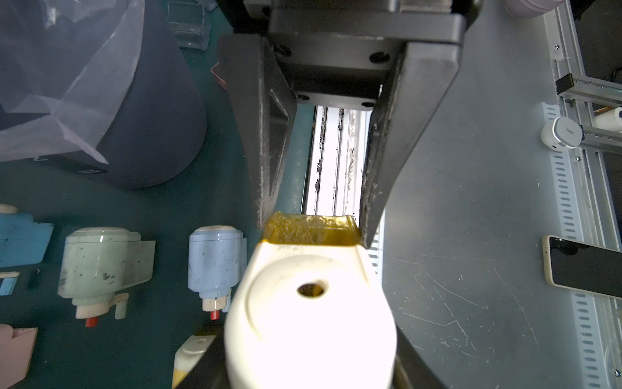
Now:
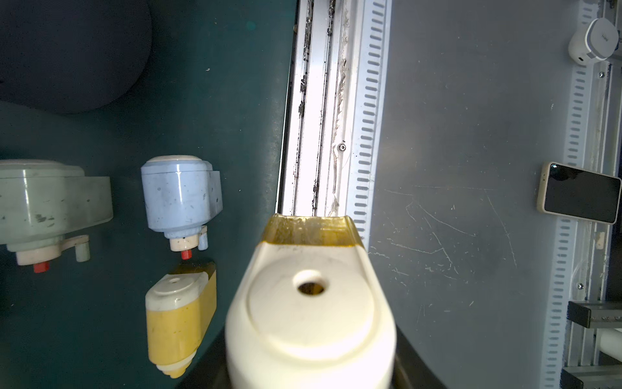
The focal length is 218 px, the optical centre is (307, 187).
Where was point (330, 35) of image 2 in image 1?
[341, 130]
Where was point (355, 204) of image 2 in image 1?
hidden
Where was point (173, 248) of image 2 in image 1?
[204, 308]
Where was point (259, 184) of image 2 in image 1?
hidden
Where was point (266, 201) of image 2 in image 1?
hidden
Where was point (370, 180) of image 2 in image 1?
[379, 249]
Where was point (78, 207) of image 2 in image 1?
[131, 267]
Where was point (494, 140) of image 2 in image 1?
[491, 214]
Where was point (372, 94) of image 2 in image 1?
hidden
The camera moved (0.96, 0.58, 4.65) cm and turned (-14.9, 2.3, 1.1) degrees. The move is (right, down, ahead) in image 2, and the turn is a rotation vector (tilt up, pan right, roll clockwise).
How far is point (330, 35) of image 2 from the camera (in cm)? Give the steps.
In image 1: (341, 130)
Lens distortion: small, but non-square pixels can throw off triangulation
Depth by eye ≈ 29.8 cm
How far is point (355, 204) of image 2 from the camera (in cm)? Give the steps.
In image 1: hidden, so can't triangulate
Depth by eye ≈ 30.7 cm
